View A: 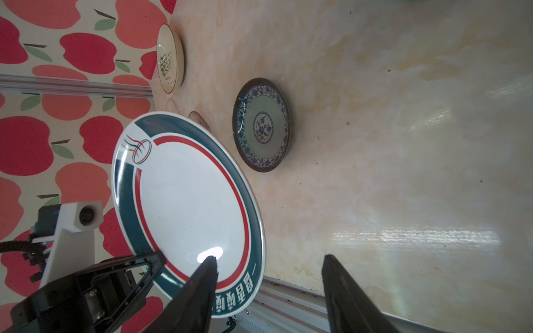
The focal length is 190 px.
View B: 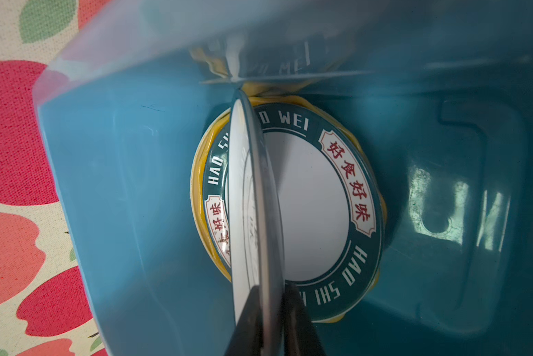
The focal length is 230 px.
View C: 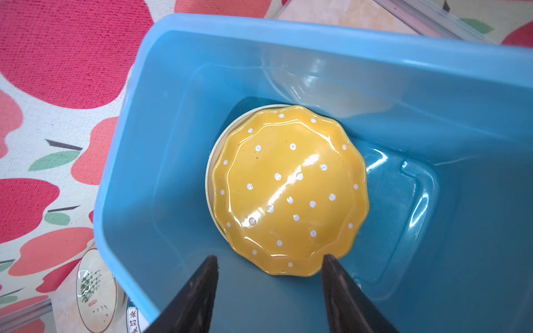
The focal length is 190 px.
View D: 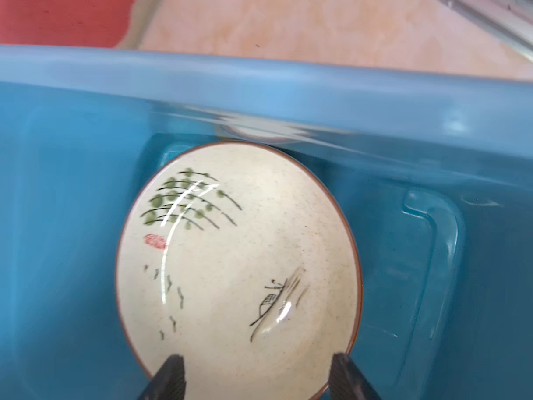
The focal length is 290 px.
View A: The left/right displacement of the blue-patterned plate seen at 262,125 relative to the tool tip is 9 millimeters to the left.
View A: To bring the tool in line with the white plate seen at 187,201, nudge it left.
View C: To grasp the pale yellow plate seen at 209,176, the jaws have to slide left.
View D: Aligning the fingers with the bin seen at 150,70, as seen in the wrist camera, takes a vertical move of 80 millimeters up.
